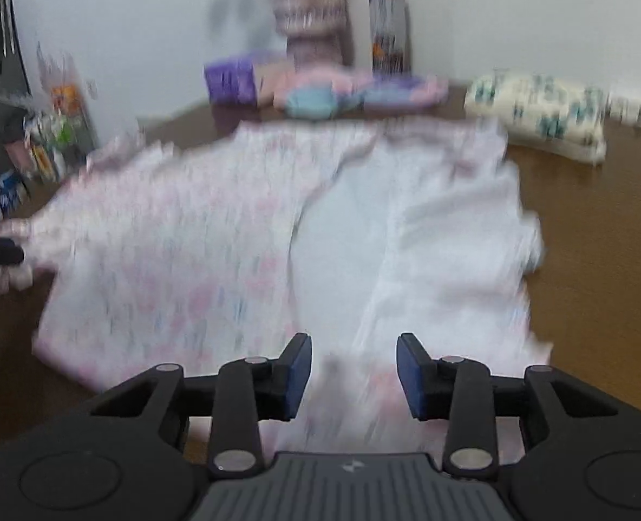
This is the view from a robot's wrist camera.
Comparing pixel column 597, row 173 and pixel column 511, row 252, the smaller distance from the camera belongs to pixel column 511, row 252.
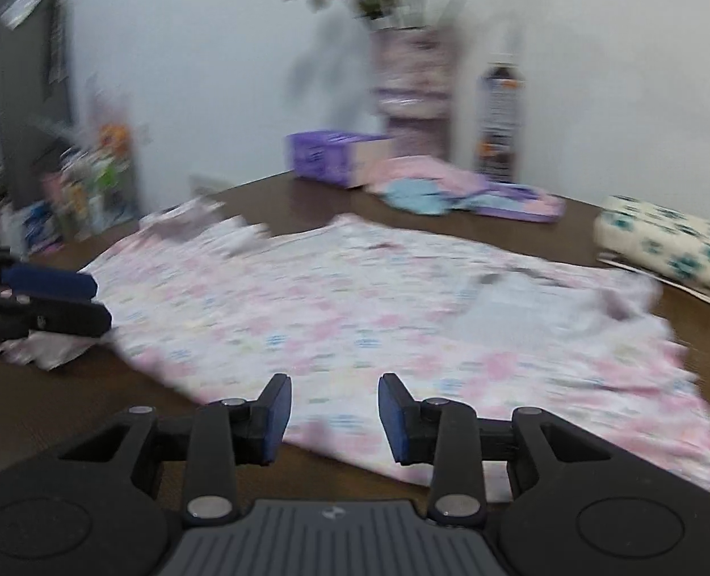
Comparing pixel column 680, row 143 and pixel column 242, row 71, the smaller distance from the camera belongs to pixel column 680, row 143.
